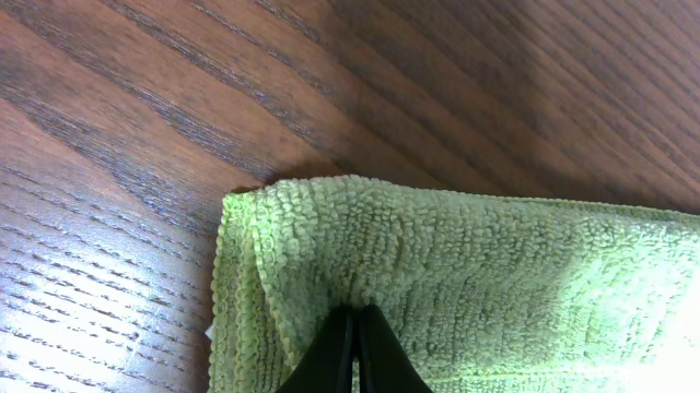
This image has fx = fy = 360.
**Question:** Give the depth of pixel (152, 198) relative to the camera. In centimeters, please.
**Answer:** 8.7 centimeters

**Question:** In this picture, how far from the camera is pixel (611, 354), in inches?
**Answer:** 4.8 inches

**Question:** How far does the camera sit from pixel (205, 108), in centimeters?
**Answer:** 8.9 centimeters

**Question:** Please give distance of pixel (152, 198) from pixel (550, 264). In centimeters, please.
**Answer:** 11.3 centimeters

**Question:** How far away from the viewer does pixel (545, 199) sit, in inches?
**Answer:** 4.5 inches

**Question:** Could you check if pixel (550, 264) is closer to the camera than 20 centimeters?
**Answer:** yes

